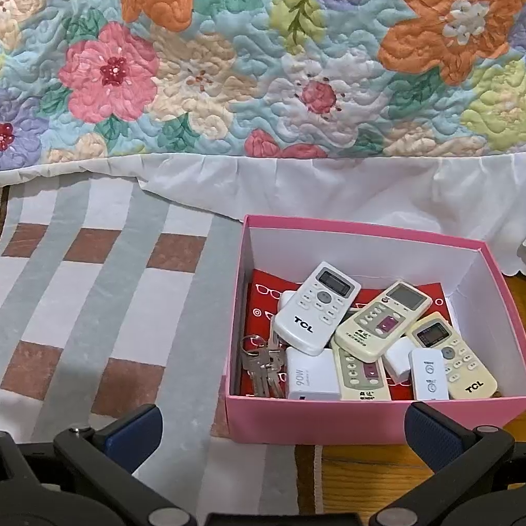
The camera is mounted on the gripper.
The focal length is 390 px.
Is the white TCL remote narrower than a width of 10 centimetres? Yep
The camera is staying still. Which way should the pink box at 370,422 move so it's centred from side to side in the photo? left
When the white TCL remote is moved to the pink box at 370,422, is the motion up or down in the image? down
